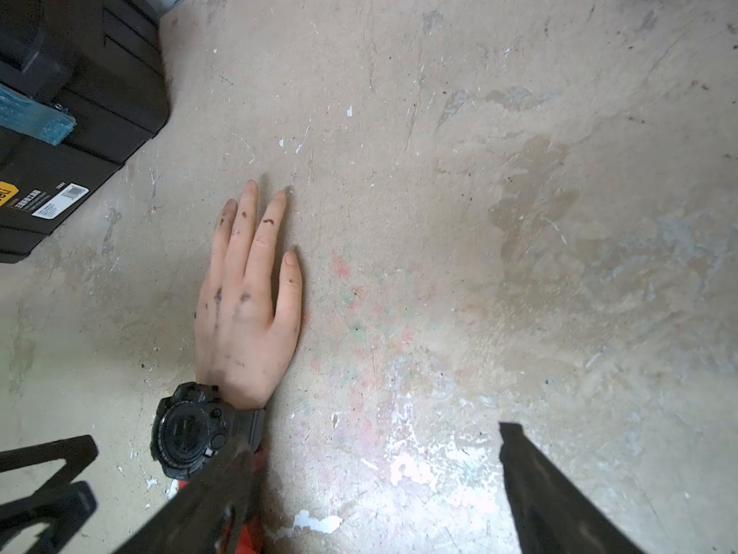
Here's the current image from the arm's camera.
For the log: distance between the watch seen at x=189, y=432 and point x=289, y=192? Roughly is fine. Between the watch seen at x=189, y=432 and point x=289, y=192, the distance is 18 cm.
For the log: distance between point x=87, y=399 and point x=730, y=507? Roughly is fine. Between point x=87, y=399 and point x=730, y=507, the distance is 55 cm.
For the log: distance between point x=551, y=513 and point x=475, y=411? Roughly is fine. Between point x=551, y=513 and point x=475, y=411, the distance is 12 cm.
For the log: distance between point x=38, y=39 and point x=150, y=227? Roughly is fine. Between point x=38, y=39 and point x=150, y=227, the distance is 17 cm.
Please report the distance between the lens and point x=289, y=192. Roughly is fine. Point x=289, y=192 sits 28 cm from the camera.
